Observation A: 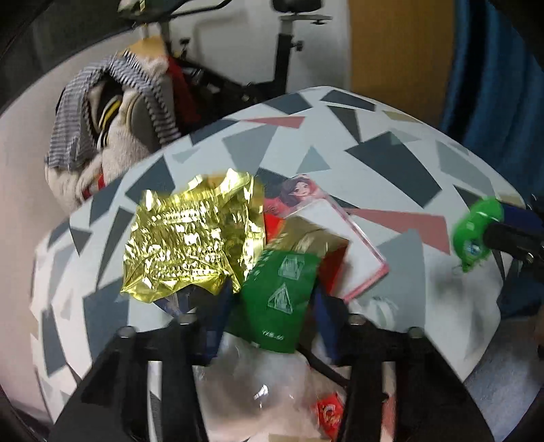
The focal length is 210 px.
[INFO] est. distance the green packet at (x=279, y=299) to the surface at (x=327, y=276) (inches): 1.9
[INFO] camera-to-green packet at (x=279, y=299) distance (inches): 4.3
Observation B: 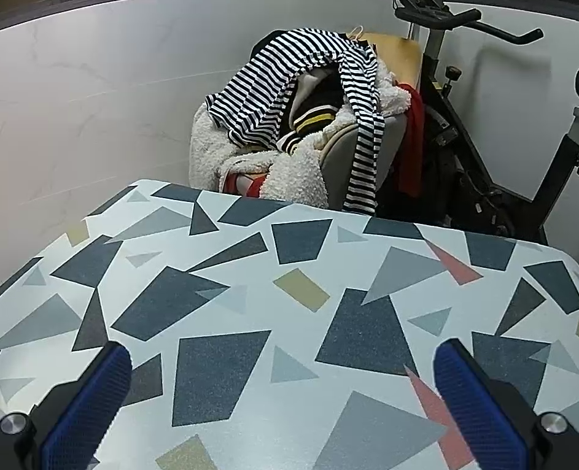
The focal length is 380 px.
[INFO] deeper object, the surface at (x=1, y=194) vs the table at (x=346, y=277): surface at (x=1, y=194)
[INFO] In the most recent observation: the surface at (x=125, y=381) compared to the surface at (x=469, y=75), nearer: surface at (x=125, y=381)
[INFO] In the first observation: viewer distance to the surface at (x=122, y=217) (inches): 11.1
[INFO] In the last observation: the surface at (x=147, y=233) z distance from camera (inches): 25.8
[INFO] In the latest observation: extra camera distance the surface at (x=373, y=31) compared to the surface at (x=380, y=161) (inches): 16.2
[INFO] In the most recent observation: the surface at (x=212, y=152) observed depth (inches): 42.9
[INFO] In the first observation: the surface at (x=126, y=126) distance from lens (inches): 16.0
